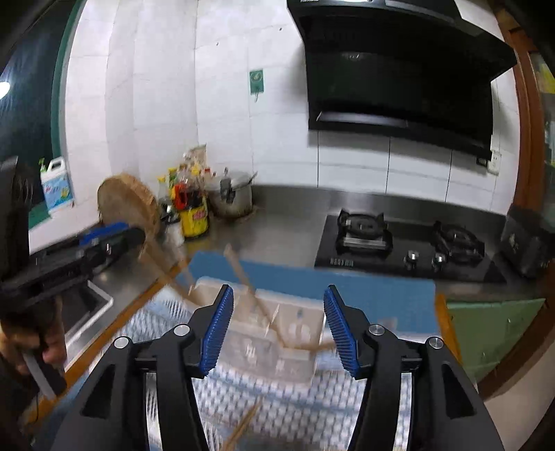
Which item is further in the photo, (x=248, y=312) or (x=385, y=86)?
(x=385, y=86)

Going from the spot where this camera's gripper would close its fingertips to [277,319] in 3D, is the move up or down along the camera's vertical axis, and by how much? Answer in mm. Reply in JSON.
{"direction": "down", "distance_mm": 82}

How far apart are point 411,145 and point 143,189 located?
3.596 ft

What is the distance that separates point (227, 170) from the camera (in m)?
0.977

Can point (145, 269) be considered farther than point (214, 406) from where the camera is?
Yes

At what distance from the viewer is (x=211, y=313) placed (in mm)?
84

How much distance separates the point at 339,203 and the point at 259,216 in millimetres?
378

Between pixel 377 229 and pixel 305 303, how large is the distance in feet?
1.804

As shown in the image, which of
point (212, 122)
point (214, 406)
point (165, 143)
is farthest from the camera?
point (212, 122)

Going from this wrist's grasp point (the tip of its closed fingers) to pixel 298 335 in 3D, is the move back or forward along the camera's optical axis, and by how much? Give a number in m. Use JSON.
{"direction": "forward", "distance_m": 0.156}

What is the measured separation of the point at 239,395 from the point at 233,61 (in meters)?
1.265

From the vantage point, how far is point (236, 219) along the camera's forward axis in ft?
3.147

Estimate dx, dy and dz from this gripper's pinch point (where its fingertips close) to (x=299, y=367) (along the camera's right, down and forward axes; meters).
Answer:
(0.029, 0.138, 0.116)

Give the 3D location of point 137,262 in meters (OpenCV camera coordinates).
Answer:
(-0.504, 0.097, 0.652)

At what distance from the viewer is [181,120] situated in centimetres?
89.1

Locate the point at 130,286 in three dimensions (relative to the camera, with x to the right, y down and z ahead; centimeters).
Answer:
(-45.0, 15.5, 53.3)

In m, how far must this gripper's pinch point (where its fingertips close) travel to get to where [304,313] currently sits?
0.161

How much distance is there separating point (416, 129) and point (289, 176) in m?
0.641

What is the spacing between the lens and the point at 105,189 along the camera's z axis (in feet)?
2.097

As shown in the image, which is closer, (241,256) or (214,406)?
(214,406)

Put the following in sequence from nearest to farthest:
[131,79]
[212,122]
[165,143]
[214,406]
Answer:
1. [214,406]
2. [131,79]
3. [165,143]
4. [212,122]

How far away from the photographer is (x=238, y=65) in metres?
0.800

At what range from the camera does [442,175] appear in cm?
74.5

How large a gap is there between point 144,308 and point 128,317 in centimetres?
5.1

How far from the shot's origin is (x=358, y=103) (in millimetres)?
693

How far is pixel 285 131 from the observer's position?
35.72 inches

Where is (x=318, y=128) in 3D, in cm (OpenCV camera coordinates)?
(17.7, -45.1, 80.6)
